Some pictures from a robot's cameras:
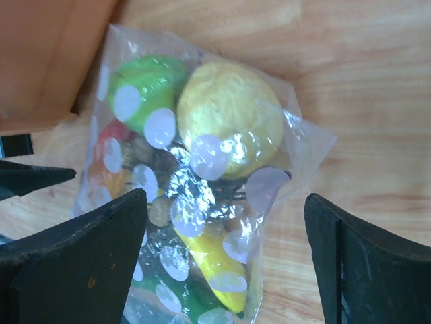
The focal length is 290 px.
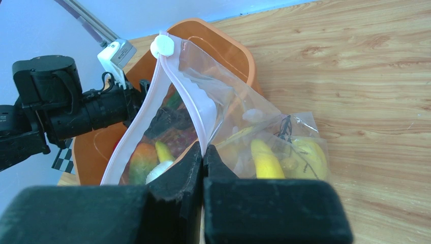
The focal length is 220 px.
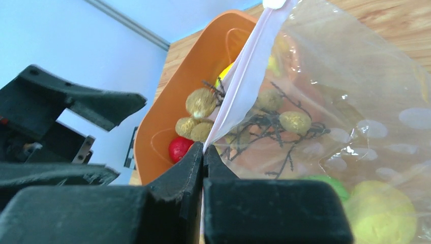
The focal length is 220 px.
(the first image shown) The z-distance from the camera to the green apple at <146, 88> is 19.5 centimetres.
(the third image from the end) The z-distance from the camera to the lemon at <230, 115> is 16.4 centimetres.
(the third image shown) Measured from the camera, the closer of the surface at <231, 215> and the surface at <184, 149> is the surface at <231, 215>.
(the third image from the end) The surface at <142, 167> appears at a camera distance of 19.7 centimetres.
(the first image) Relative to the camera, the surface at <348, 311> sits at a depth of 8.7 centimetres.
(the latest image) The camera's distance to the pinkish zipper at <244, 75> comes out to 13.9 centimetres.
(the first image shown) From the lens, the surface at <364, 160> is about 19.0 centimetres away.
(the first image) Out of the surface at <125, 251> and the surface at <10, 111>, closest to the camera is the surface at <125, 251>.
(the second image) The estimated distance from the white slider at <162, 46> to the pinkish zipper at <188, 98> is 4.6 centimetres.
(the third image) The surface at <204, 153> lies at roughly 12.4 centimetres from the camera.
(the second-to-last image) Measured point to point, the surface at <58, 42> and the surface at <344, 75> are 87.7 centimetres apart.
